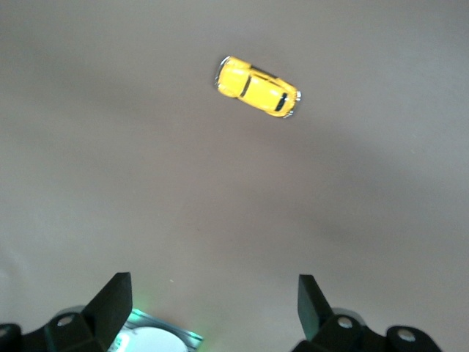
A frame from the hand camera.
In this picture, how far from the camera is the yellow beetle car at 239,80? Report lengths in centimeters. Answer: It's roughly 36 centimeters from the lens.
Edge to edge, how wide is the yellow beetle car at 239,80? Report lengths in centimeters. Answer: I'd put it at 5 centimeters.
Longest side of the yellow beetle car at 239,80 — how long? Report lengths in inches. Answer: My estimate is 4 inches.
